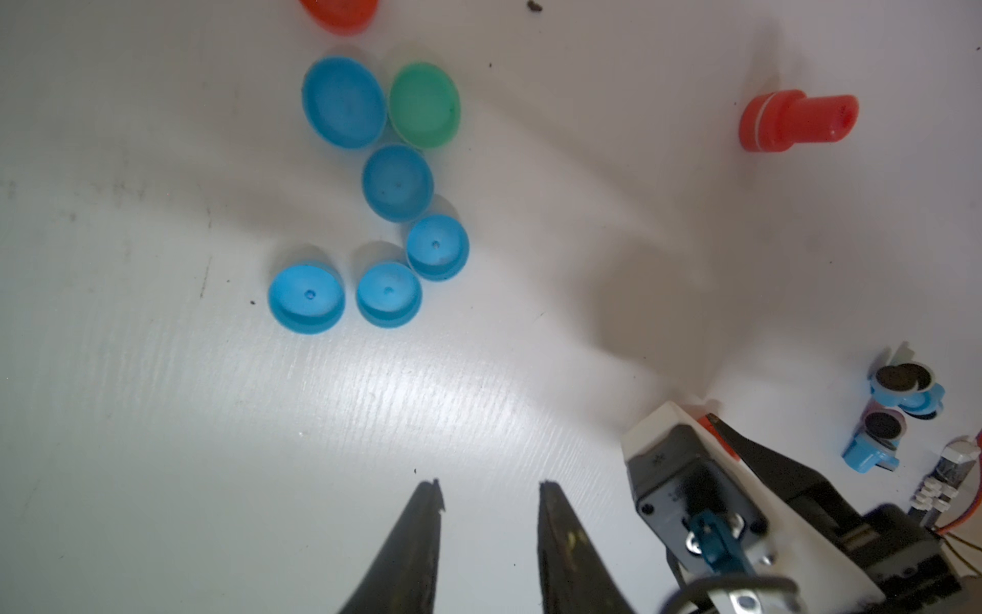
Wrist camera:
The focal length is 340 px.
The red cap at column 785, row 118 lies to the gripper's right.
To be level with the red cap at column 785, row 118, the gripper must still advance 12 cm.
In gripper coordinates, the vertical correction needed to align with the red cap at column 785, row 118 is 9 cm up.
